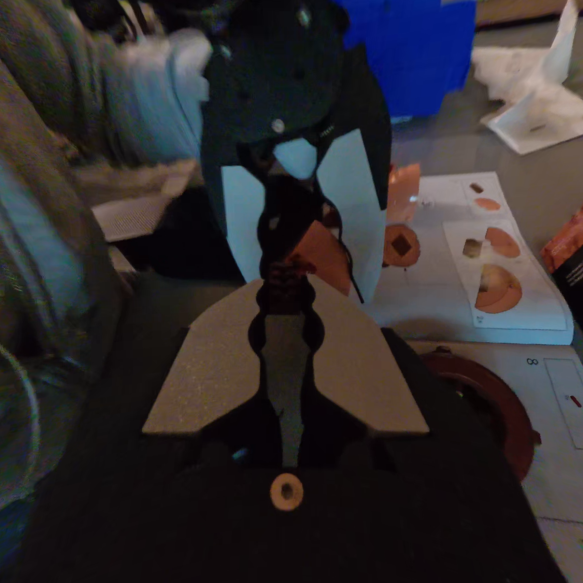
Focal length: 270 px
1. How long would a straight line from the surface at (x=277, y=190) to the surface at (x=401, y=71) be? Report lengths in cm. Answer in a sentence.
I'd say 22.9 cm.
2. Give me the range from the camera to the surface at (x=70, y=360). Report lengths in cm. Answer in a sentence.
It's roughly 20.6 cm from the lens.
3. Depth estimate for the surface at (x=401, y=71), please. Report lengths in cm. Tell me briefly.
About 32.1 cm from the camera.
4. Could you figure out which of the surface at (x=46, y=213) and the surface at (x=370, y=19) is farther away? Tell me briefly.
the surface at (x=370, y=19)
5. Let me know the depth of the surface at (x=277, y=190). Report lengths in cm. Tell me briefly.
23.3 cm or so.
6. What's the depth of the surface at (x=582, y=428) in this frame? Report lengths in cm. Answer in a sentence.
The camera is 16.4 cm from the surface at (x=582, y=428).
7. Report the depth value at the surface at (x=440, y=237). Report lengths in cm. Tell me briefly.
Around 26.0 cm.
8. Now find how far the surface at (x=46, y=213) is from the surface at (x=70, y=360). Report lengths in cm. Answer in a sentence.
They're about 10.8 cm apart.
